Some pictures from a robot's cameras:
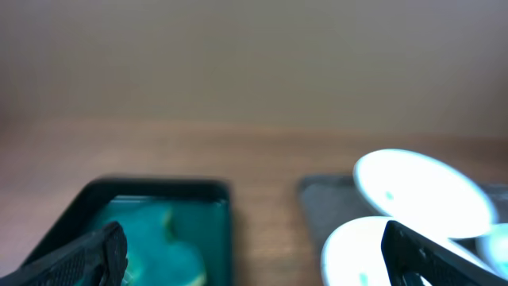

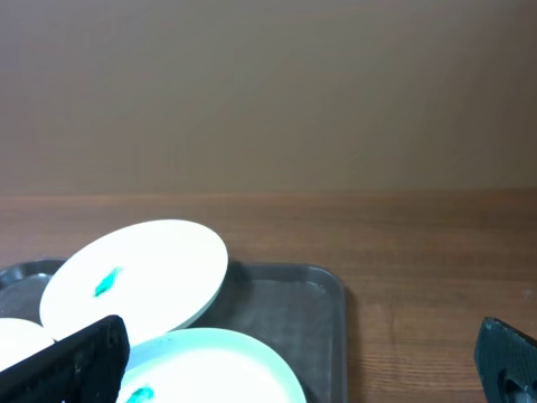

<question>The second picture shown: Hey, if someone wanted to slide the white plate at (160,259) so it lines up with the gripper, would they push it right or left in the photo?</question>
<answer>right</answer>
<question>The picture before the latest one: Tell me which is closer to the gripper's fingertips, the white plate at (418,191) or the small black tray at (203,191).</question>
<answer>small black tray</answer>
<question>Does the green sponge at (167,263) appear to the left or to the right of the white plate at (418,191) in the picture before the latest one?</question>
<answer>left</answer>
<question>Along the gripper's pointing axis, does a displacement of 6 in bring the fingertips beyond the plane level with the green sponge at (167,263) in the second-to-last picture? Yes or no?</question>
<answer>Yes.</answer>
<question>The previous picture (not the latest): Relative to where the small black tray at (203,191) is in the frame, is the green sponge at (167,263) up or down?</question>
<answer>down</answer>
